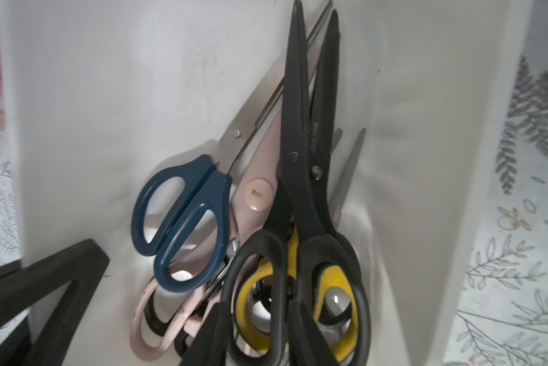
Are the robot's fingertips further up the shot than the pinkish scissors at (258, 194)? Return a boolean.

False

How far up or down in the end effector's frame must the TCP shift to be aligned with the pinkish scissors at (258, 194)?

0.9 in up

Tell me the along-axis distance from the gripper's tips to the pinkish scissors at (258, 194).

Approx. 1.9 in

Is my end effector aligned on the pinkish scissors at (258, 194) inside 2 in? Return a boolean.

True

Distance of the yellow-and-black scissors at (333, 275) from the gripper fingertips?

Approx. 1.5 in

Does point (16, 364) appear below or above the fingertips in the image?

Below

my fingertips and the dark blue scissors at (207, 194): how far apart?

Approx. 2.5 in

